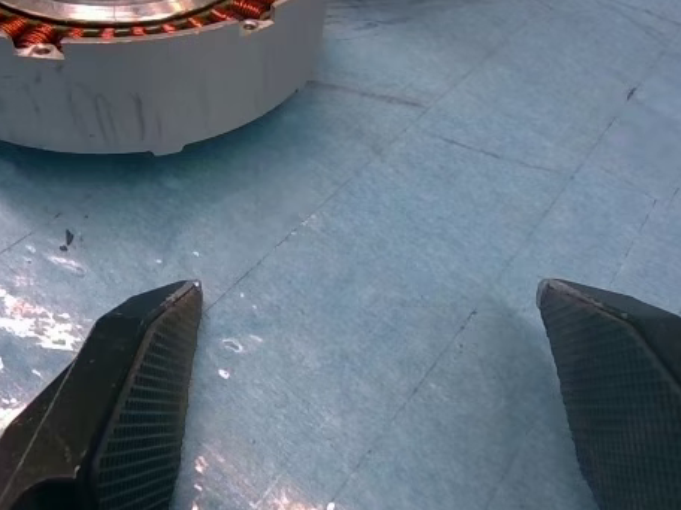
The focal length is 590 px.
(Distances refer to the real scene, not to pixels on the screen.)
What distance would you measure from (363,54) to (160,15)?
0.061m

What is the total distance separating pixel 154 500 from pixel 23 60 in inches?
2.86

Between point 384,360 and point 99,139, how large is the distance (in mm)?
66

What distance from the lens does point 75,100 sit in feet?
0.327

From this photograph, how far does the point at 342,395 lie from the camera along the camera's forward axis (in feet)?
0.326

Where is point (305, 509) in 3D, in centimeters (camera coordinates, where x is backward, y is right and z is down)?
(-8.8, -0.5, 3.8)

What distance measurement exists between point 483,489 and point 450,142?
78 millimetres

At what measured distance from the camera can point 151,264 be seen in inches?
4.25

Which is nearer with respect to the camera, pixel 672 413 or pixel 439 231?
pixel 672 413

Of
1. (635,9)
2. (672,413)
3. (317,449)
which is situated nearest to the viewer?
(672,413)

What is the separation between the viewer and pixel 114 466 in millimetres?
62

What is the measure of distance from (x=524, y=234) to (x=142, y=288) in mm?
78

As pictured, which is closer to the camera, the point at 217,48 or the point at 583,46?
the point at 217,48

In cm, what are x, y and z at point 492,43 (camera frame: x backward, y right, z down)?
(-16.3, 4.2, -5.8)

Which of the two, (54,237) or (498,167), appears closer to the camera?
(54,237)

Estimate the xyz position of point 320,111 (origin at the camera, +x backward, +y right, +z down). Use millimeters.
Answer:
(-138, -5, -34)

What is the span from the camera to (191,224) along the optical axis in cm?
11.5

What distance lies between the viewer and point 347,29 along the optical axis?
15.9cm

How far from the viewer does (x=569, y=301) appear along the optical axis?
3.70 inches

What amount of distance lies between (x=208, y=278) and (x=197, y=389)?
0.022 meters

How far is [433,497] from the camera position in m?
0.092

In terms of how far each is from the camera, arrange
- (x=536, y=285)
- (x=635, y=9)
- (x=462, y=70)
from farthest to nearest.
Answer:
(x=635, y=9) > (x=462, y=70) > (x=536, y=285)

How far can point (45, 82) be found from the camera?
9.6 centimetres
